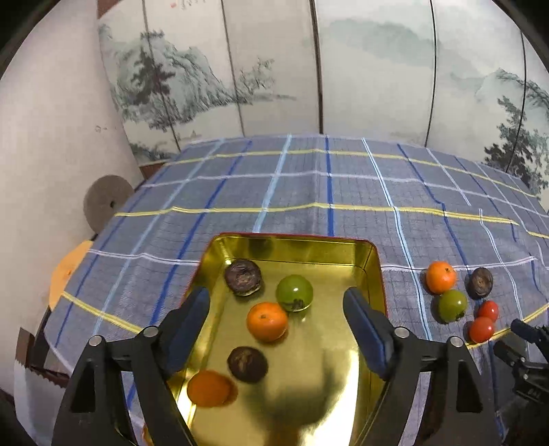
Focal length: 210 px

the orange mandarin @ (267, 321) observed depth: 17.4cm
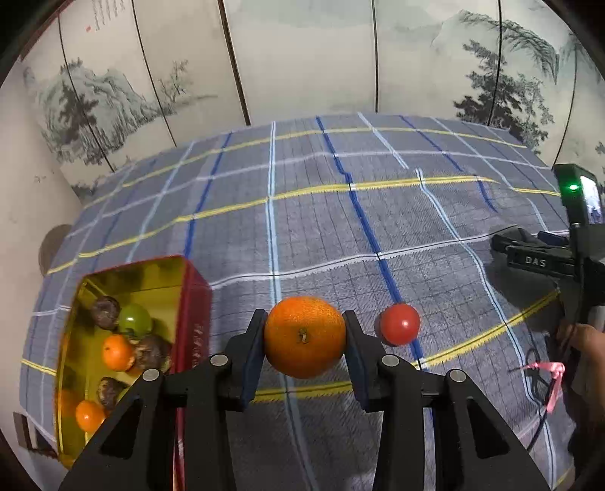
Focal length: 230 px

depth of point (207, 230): 26.7cm
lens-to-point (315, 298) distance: 10.6cm
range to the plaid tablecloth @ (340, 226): 24.6cm
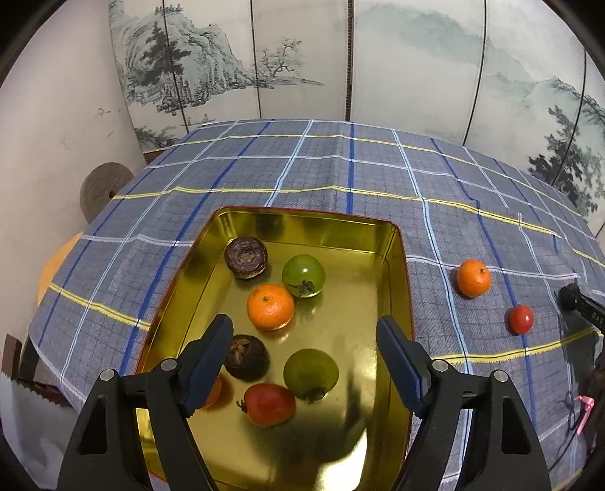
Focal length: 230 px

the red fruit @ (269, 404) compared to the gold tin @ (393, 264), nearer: The red fruit
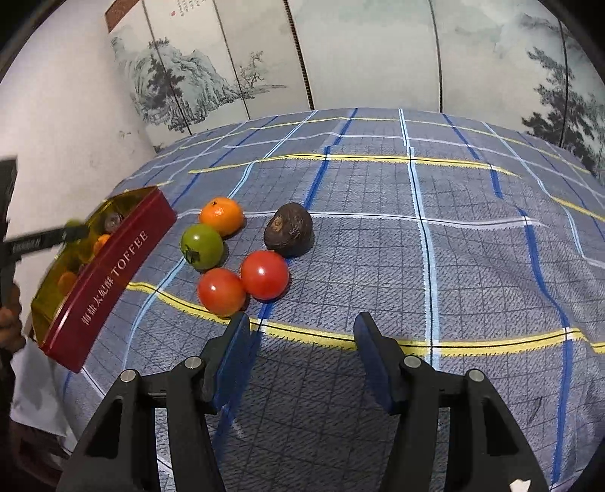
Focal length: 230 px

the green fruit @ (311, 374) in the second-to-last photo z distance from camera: 13.3cm
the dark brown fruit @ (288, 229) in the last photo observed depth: 16.1cm
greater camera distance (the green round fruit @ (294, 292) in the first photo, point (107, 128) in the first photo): Point (107, 128) in the first photo
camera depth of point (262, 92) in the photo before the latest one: 90.8cm
